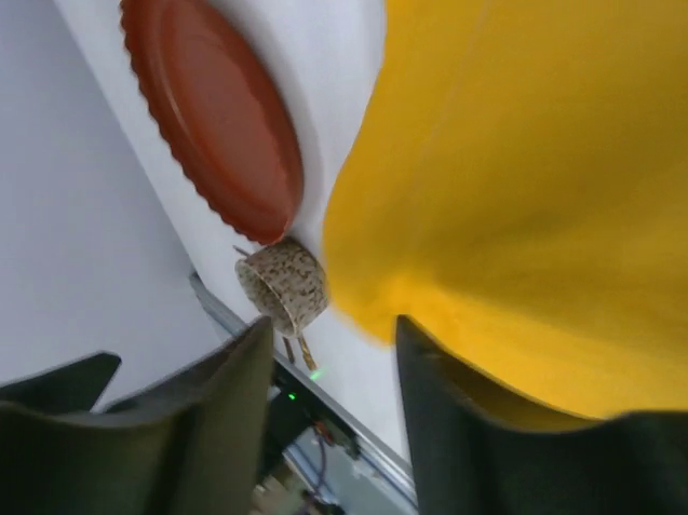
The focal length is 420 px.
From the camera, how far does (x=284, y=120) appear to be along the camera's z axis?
0.727 feet

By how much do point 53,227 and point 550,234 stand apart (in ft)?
2.022

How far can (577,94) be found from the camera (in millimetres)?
108

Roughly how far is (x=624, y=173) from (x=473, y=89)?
0.047 meters

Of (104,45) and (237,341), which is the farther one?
(104,45)

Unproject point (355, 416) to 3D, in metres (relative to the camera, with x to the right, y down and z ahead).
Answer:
(0.013, 0.175, 0.465)

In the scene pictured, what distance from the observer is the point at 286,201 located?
267 mm

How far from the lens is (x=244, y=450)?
0.308 feet

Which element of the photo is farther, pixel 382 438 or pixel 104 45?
pixel 382 438

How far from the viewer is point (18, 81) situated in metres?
0.469

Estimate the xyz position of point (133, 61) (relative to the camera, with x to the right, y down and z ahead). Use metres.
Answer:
(-0.151, -0.140, 0.301)

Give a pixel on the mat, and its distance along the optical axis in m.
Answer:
[517, 161], 0.129 m

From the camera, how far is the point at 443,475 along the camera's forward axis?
0.251ft

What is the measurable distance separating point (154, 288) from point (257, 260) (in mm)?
475

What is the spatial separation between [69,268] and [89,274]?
0.029m

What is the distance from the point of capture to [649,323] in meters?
0.129

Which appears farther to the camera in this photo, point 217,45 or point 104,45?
point 104,45

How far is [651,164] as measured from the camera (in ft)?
0.346
